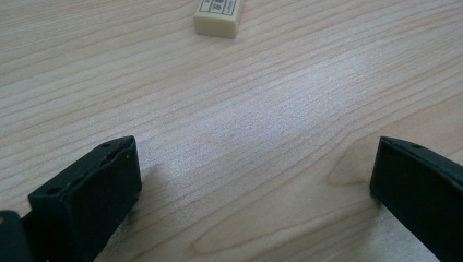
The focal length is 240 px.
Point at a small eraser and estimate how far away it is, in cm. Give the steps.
Location: (217, 14)
Edges: (194, 19), (239, 19)
Apparent size = 239 - 194 = 45 px
True size: about 2.4 cm
Distance from the camera = focal length * true size / apparent size = 240 * 2.4 / 45 = 12.8 cm
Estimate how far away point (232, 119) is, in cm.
11.0
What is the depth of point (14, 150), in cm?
10.3
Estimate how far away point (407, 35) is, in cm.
13.4
